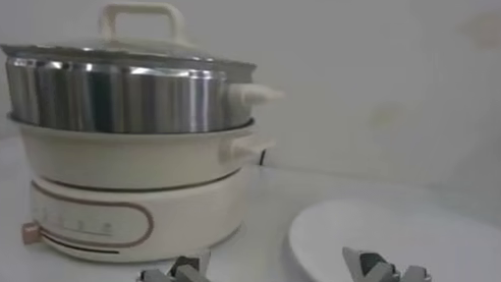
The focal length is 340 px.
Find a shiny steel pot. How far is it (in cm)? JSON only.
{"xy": [111, 83], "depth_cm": 30.2}
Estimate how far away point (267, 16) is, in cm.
70.2
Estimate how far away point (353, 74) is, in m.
0.70
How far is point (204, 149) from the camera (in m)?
0.36
